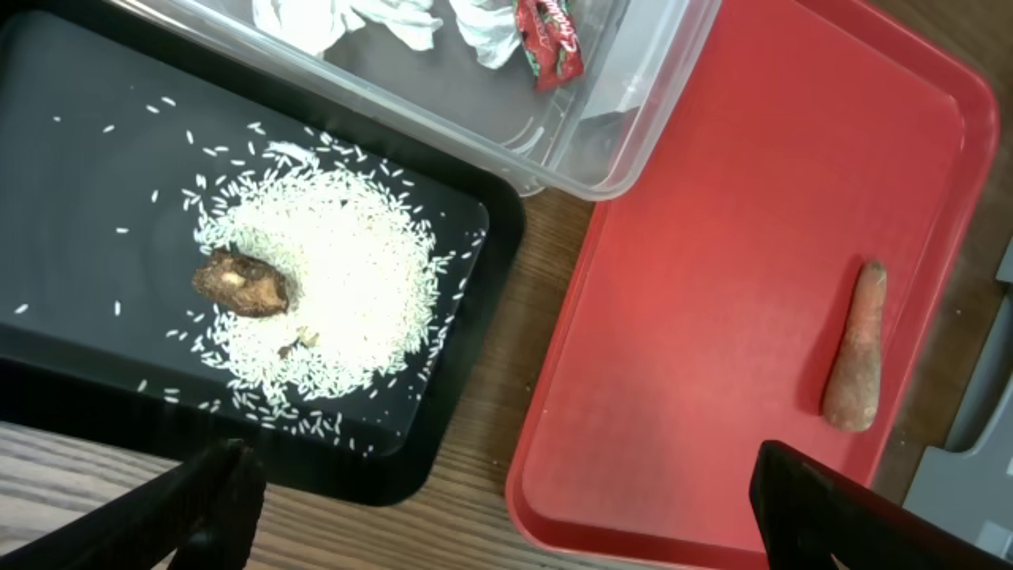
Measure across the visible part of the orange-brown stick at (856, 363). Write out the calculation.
Actual span ~ 12.5 cm
Edge pixels: (846, 429), (874, 261)
Apparent span = sqrt((874 - 846)**2 + (429 - 261)**2) = 170 px
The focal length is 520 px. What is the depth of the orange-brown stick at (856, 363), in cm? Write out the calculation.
Distance = focal length * actual span / apparent span = 520 * 12.5 / 170 = 38.2 cm
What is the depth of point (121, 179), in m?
0.252
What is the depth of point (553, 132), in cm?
30.2
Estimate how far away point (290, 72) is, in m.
0.225
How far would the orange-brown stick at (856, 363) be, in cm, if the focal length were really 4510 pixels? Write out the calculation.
Distance = focal length * actual span / apparent span = 4510 * 12.5 / 170 = 331.6 cm
